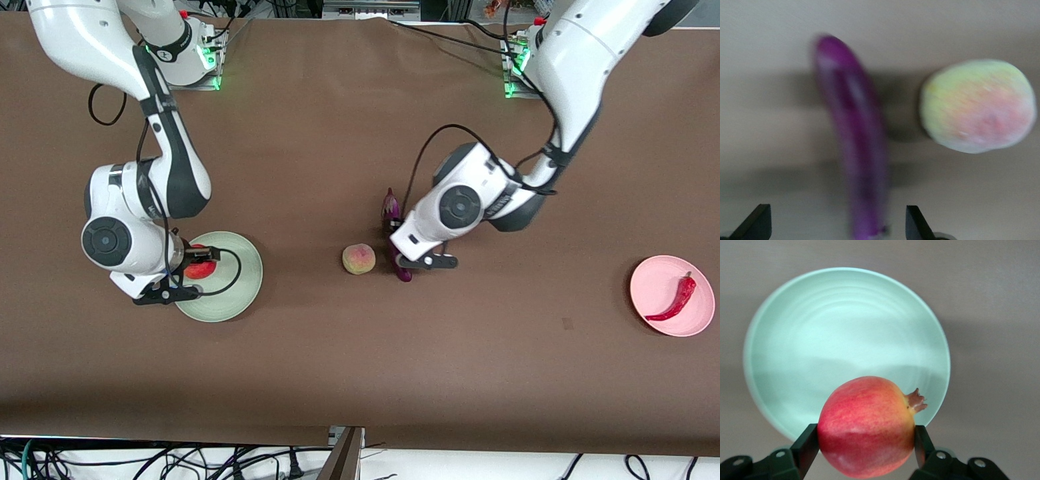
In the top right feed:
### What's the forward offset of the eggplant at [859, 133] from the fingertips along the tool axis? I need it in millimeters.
16 millimeters

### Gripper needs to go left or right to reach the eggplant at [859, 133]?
right

